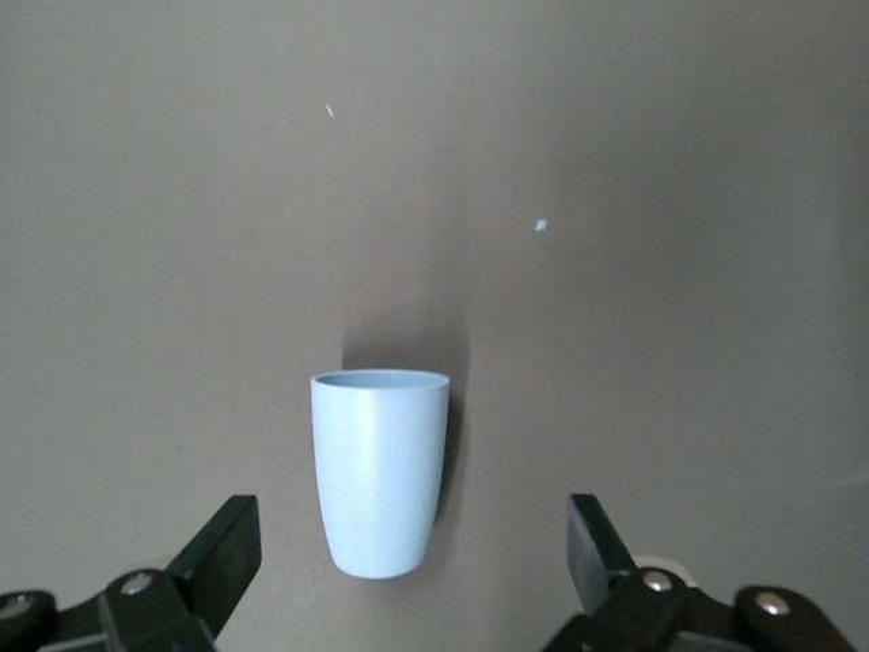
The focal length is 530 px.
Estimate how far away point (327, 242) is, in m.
0.342
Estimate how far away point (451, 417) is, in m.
0.339
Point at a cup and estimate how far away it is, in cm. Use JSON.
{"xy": [379, 467], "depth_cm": 26.8}
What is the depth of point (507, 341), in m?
0.342
